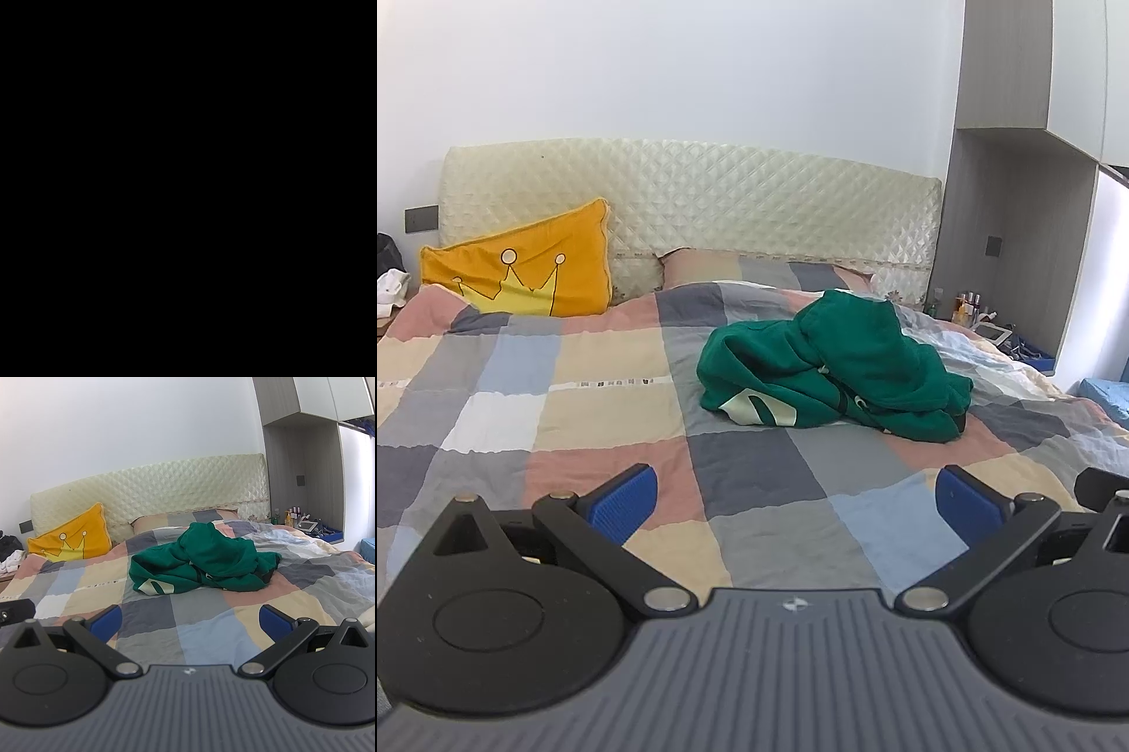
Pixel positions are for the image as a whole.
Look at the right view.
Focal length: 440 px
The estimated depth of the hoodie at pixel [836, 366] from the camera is 0.808 metres.
